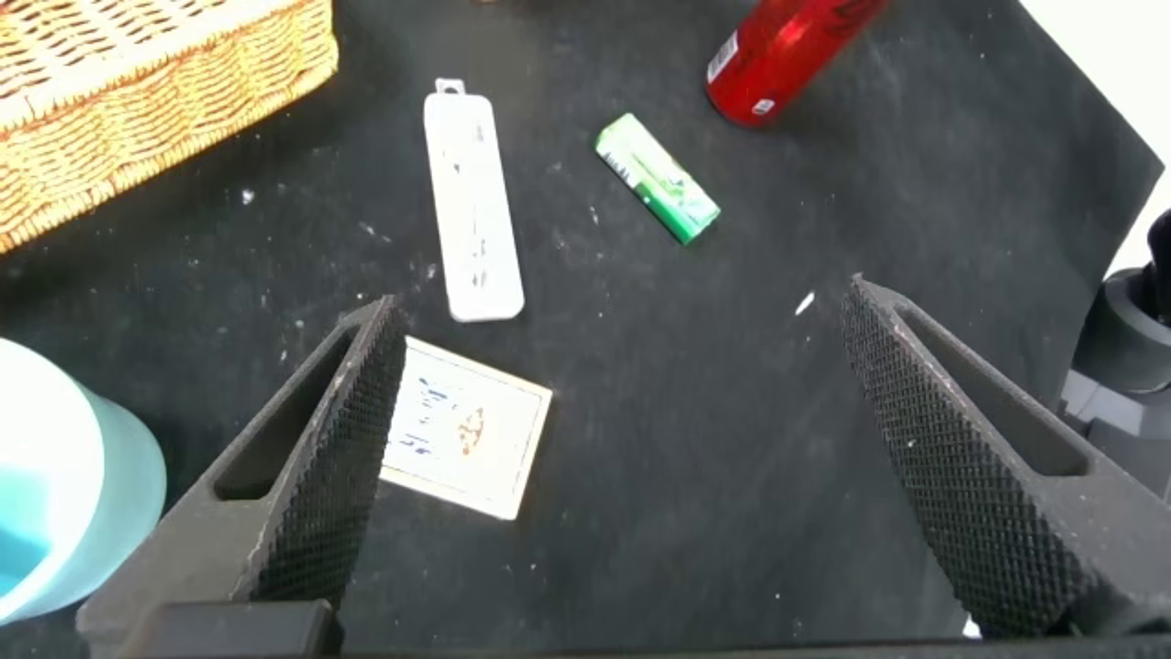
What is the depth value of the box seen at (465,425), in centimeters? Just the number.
26
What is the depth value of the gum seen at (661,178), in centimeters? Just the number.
34
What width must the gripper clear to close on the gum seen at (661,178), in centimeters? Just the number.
3
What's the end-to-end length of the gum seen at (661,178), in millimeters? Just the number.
82
